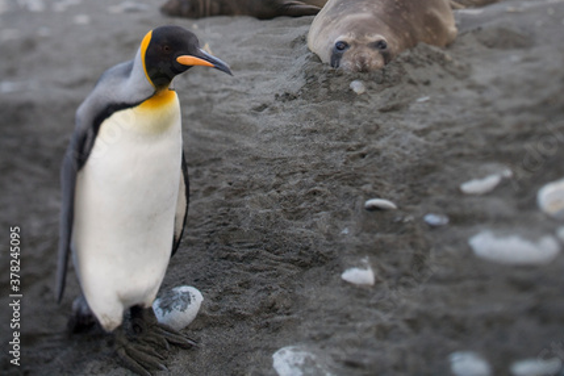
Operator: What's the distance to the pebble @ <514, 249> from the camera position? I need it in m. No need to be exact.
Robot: Approximately 1.80 m.
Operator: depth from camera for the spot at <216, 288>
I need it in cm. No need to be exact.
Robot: 237 cm.
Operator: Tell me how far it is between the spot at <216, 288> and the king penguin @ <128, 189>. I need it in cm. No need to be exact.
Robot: I'd say 36 cm.
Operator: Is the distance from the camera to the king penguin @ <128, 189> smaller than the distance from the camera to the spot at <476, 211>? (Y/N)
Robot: N
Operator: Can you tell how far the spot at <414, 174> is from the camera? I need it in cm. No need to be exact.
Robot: The depth is 206 cm.
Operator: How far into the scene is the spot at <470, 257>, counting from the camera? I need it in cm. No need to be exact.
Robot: Roughly 186 cm.
